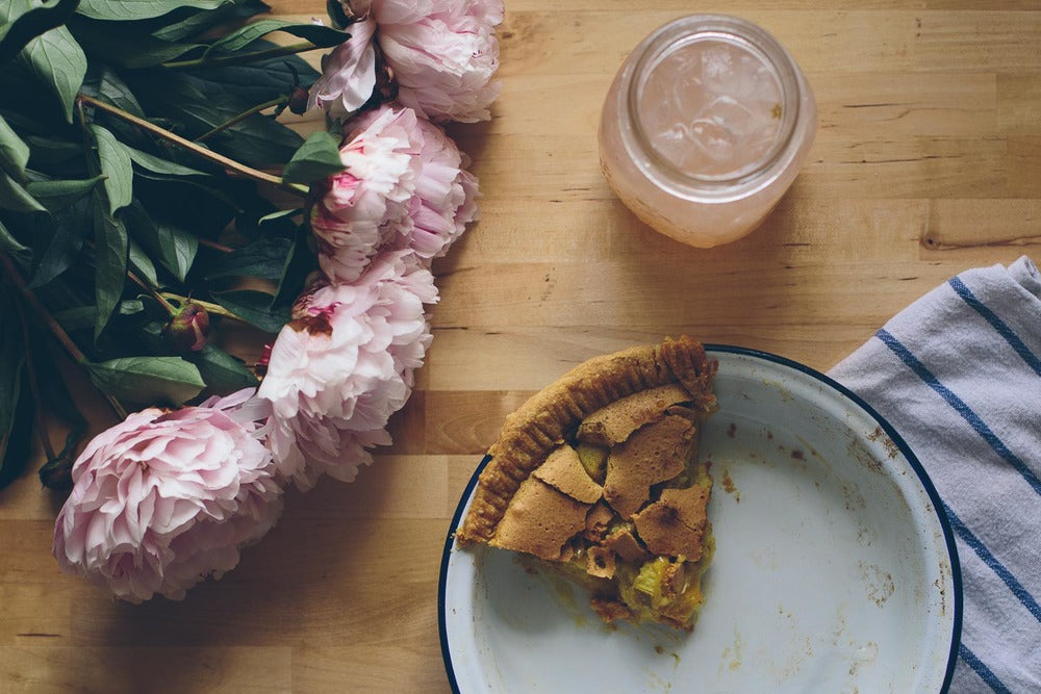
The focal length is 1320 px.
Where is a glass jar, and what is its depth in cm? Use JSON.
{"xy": [706, 129], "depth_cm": 56.3}
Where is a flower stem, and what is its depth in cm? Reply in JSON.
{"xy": [193, 146], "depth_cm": 54.9}
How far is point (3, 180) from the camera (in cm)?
49.8
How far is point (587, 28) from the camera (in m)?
0.623
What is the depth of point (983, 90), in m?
0.620
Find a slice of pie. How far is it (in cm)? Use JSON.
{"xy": [610, 481], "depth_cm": 58.6}
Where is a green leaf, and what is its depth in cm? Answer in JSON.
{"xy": [216, 113], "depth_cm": 58.3}
